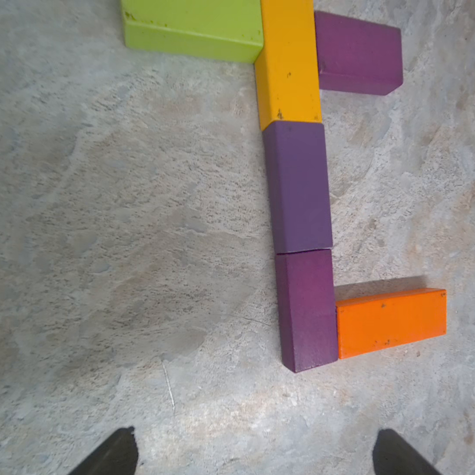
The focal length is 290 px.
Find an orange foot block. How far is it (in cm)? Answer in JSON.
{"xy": [392, 319], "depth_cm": 17.2}
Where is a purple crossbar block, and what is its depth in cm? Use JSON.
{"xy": [293, 140], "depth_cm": 14.1}
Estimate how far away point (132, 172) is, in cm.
12.8
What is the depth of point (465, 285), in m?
0.22
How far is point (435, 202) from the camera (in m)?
0.20
